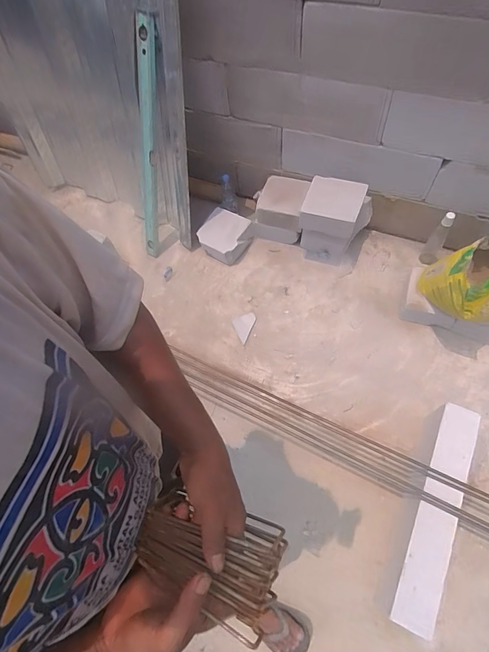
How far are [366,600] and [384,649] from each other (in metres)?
0.13

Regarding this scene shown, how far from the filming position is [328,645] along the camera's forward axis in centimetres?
112.6

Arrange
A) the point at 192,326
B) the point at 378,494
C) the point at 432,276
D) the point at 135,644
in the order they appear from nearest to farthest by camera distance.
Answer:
the point at 135,644 → the point at 378,494 → the point at 432,276 → the point at 192,326

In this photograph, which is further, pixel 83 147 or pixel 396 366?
pixel 83 147

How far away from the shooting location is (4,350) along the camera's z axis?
8.97 inches

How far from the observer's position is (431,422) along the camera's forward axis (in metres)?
1.42

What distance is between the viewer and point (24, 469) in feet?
0.78

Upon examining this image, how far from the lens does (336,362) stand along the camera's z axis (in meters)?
1.54

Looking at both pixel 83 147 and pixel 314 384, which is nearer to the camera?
pixel 314 384

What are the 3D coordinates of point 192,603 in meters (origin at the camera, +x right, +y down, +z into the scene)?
(-0.048, 0.256, 0.333)

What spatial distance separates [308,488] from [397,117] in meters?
1.44

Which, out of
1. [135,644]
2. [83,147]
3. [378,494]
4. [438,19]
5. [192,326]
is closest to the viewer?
[135,644]

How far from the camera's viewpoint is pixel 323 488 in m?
1.34

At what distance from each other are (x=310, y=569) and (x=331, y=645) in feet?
0.67

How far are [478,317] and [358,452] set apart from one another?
0.63m

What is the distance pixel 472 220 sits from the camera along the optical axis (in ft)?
5.14

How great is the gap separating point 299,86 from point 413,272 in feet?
3.03

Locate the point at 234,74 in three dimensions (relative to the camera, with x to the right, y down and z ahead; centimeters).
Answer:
(-4.3, -108.3, 155.3)

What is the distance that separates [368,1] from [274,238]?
3.234 feet

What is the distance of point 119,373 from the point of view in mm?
417

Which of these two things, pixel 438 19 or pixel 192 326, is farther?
pixel 192 326

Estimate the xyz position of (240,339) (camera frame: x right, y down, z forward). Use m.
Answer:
(-0.017, 0.062, 1.647)

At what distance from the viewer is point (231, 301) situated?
1.79 m
